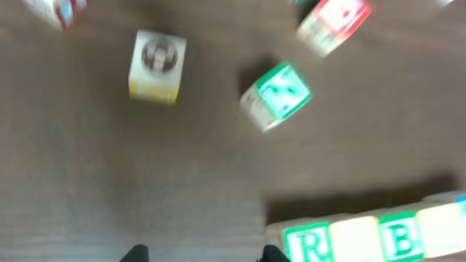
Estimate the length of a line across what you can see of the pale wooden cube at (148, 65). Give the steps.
Real size ≈ 3.0 cm
Edge pixels: (131, 63), (181, 71)
Size in pixels = sqrt((181 - 131)^2 + (71 - 63)^2) = 51 px
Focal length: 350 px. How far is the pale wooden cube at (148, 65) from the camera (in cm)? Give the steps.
Depth = focal length * real size / size in pixels = 350 * 3.0 / 51 = 20.6 cm
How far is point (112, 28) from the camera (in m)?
0.240
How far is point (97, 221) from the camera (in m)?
0.219
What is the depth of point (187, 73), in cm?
24.3
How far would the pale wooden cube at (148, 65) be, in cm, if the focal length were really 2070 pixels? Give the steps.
Depth = focal length * real size / size in pixels = 2070 * 3.0 / 51 = 121.8 cm
